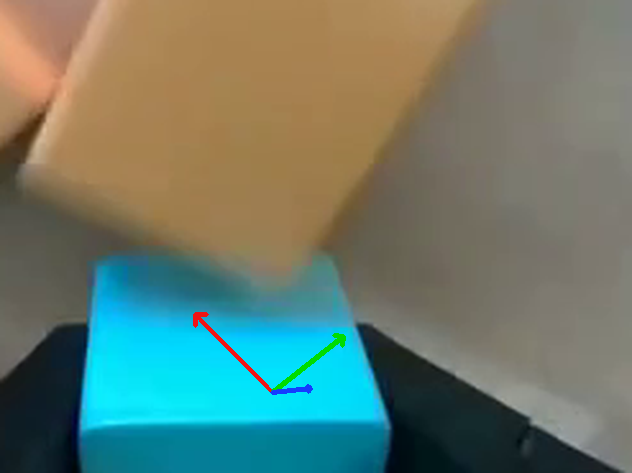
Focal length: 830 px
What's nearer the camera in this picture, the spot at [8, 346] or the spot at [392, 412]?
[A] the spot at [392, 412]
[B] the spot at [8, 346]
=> [A] the spot at [392, 412]
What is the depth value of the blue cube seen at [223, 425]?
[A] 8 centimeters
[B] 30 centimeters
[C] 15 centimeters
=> [A] 8 centimeters
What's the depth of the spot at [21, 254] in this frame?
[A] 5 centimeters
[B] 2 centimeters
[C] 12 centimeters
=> [C] 12 centimeters
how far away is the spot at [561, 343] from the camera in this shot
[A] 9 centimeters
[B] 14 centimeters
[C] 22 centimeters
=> [B] 14 centimeters
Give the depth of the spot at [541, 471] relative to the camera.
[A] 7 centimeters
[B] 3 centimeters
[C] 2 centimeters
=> [A] 7 centimeters
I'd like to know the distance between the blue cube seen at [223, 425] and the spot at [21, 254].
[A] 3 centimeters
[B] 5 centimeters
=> [B] 5 centimeters
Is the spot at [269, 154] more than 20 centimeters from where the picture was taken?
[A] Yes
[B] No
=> [B] No
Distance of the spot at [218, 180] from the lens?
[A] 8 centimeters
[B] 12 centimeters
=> [A] 8 centimeters
